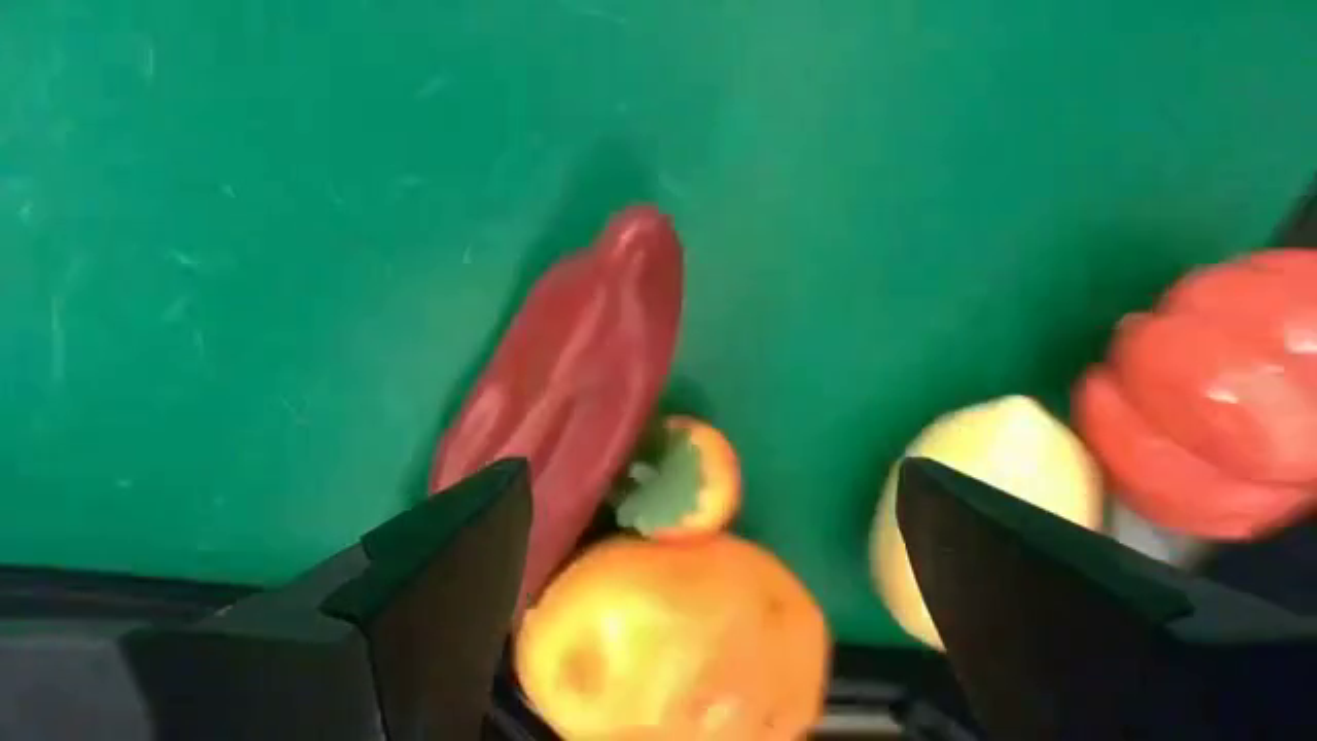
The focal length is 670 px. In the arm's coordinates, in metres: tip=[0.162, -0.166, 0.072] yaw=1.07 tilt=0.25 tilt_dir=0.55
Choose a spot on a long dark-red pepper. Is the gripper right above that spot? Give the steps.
Long dark-red pepper: at (566, 381)
Spot straight below the gripper: (662, 369)
Gap right in the image ≈ -0.022 m
Gap up in the image ≈ -0.001 m
Image right, in the arm's axes = (cos(yaw), sin(yaw)) = (cos(1.07), sin(1.07)) = (0.480, 0.877)
Image up, in the arm's axes = (-sin(yaw), cos(yaw)) = (-0.877, 0.480)
Move = gap right * image right + gap up * image up = -0.022 * (0.480, 0.877) + (-0.001) * (-0.877, 0.480) = (-0.010, -0.020) m
Goal = tip + move = (0.162, -0.166) + (-0.010, -0.020) = (0.152, -0.186) m
Length of the move = sqrt((-0.010)^2 + (-0.020)^2) = 0.022 m
Lined up (within 0.02 m)? 0.022 >= 0.02, so no
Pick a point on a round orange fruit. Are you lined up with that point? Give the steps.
Round orange fruit: at (669, 643)
Spot straight below the gripper: (662, 369)
Gap right in the image ≈ -0.004 m
Gap up in the image ≈ -0.061 m
Image right, in the arm's axes = (cos(yaw), sin(yaw)) = (cos(1.07), sin(1.07)) = (0.480, 0.877)
Image up, in the arm's axes = (-sin(yaw), cos(yaw)) = (-0.877, 0.480)
Move = gap right * image right + gap up * image up = -0.004 * (0.480, 0.877) + (-0.061) * (-0.877, 0.480) = (0.052, -0.033) m
Goal = tip + move = (0.162, -0.166) + (0.052, -0.033) = (0.214, -0.199) m
Length of the move = sqrt(0.052^2 + (-0.033)^2) = 0.062 m
Lined up (within 0.02 m)? 0.062 >= 0.02, so no
